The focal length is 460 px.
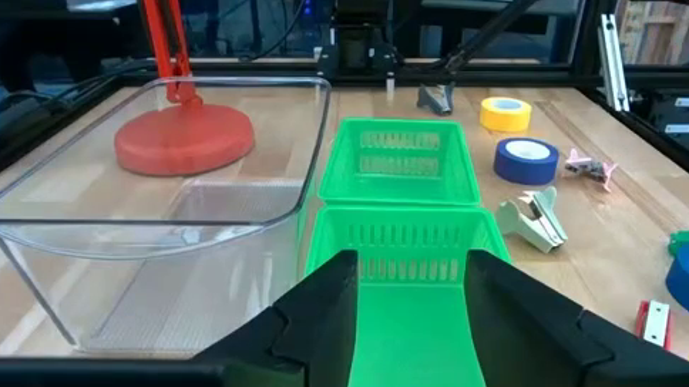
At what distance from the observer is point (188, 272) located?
0.891 ft

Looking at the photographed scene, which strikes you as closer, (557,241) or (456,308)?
(456,308)

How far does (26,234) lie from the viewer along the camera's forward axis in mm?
216

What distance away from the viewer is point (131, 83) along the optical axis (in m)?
0.753

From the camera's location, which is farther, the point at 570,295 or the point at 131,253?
the point at 570,295

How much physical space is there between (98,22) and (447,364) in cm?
246.1

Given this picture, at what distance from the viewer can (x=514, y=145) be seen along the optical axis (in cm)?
48.5

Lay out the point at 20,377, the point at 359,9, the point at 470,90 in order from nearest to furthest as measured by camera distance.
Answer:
the point at 20,377, the point at 359,9, the point at 470,90

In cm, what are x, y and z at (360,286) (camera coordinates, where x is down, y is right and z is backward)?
(6.7, 1.2, -33.2)

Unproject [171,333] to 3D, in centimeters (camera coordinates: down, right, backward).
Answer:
(8.9, -10.9, -29.7)

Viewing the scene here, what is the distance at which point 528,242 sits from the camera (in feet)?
1.236

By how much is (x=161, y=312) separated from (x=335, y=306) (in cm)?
27.3

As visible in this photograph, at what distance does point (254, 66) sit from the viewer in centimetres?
80.5

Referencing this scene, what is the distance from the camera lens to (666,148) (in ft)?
1.731

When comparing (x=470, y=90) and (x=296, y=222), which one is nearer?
(x=296, y=222)

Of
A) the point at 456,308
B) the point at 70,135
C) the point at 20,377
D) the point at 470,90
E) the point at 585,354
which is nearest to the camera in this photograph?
the point at 20,377

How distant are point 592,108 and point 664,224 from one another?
0.311m

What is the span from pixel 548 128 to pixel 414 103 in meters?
0.191

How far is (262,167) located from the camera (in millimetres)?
497

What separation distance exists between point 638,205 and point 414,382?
0.998 feet

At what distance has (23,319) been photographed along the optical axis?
309mm

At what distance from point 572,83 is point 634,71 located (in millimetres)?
126

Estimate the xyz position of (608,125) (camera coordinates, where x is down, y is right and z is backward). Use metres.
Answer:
(-0.090, 0.353, -0.595)
